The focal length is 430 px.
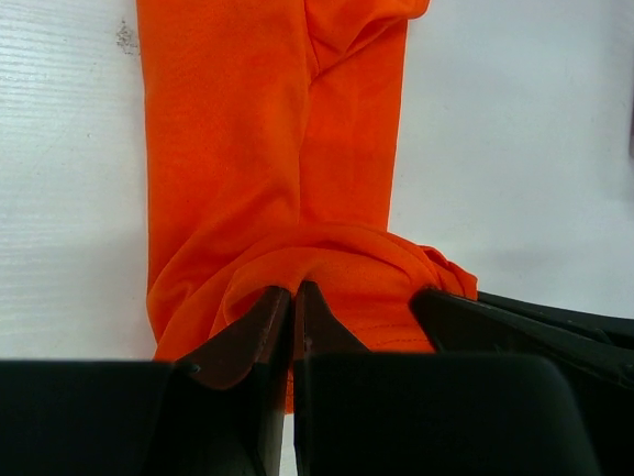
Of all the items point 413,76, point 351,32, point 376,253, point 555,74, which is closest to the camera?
point 376,253

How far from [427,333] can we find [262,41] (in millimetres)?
150

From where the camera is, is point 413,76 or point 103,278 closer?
point 103,278

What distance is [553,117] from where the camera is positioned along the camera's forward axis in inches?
14.20

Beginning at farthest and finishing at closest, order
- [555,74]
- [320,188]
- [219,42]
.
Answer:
[555,74] → [320,188] → [219,42]

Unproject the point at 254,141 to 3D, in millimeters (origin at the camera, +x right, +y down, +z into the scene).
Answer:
(-30, -47, 207)

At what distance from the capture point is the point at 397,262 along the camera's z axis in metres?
0.17

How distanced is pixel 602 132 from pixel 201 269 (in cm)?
39.3

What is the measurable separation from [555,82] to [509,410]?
39.7cm

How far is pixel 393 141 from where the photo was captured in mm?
275

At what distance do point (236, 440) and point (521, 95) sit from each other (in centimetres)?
35.0

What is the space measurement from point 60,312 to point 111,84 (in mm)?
108

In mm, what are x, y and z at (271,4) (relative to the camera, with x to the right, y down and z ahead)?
(-21, -107, 197)

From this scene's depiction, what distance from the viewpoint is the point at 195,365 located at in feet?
0.24

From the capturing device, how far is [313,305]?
0.12m

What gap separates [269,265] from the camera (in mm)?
151

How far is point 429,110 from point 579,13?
7.41 inches

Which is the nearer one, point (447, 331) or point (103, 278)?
point (447, 331)

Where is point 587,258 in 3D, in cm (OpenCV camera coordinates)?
(26.2, 2.0, 41.8)

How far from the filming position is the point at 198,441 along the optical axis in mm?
54

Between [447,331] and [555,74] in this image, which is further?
[555,74]

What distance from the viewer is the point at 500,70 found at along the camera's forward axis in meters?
0.32

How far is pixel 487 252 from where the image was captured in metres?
0.34
